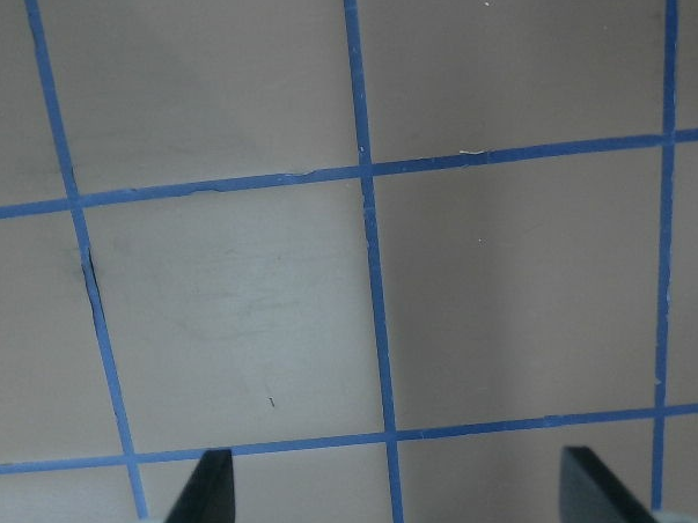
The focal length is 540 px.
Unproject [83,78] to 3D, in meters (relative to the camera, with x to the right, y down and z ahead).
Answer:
(-0.206, -0.143, 0.419)

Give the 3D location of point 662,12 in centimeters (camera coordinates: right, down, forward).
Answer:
(23.6, -18.8, 40.0)

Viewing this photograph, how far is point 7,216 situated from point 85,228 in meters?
0.065

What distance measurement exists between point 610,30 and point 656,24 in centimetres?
3.5

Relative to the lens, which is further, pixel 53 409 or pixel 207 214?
pixel 53 409

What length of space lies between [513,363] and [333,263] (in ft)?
0.589

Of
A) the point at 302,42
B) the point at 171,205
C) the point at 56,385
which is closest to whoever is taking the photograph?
the point at 302,42

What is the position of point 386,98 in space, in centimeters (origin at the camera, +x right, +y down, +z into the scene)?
(2.9, -12.7, 41.8)

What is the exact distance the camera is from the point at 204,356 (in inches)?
18.45

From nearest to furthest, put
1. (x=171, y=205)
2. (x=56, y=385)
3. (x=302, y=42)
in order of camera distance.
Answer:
(x=302, y=42), (x=171, y=205), (x=56, y=385)

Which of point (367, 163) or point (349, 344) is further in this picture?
point (349, 344)

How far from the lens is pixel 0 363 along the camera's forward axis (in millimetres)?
473

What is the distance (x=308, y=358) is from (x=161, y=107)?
0.239 m

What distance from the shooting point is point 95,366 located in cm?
47.2

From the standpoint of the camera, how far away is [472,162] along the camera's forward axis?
1.402ft

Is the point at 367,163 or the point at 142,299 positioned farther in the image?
the point at 142,299

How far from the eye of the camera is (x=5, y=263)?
45.3 centimetres

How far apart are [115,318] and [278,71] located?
0.819 feet

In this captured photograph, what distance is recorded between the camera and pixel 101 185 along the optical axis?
437 mm

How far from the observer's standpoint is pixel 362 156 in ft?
1.404

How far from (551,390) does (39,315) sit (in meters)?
0.450

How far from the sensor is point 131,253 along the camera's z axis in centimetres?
44.9

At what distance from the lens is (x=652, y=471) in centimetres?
48.5
